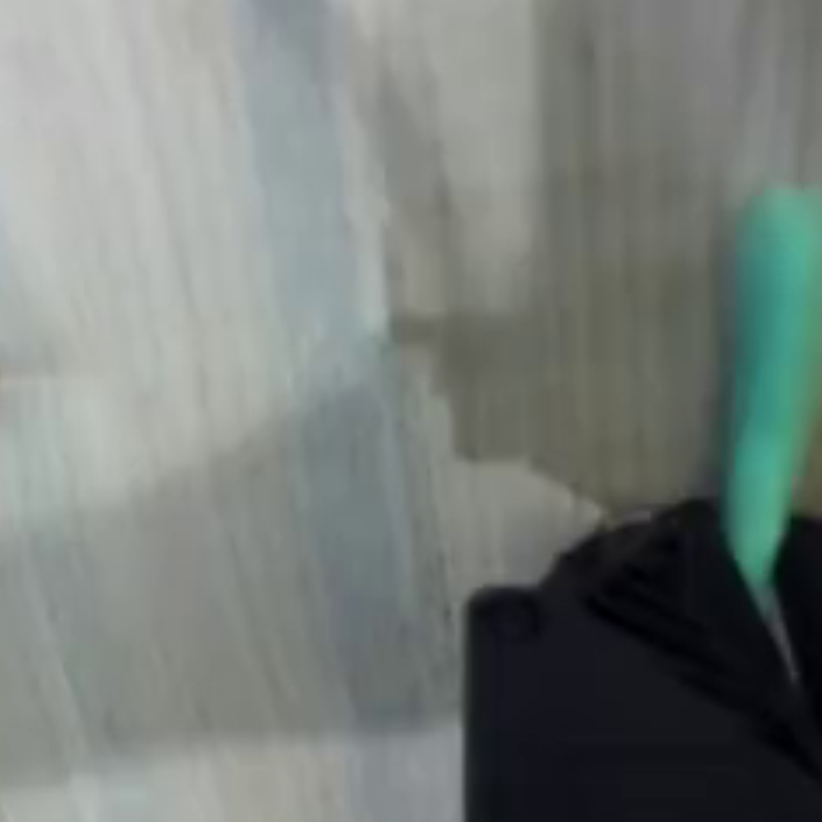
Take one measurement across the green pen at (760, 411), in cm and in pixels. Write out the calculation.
True size ≈ 1.5 cm
Edge pixels: (722, 406), (819, 420)
Apparent size = √((819 − 722)² + (420 − 406)²) = 98 px
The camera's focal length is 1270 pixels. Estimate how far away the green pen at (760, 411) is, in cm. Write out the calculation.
Distance from the camera = focal length × true size / apparent size = 1270 × 1.5 / 98 = 19.4 cm
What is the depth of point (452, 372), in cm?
18.8
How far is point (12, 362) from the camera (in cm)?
18.3
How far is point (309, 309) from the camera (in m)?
0.181
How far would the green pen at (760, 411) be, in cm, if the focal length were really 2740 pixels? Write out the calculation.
Distance from the camera = focal length × true size / apparent size = 2740 × 1.5 / 98 = 41.9 cm
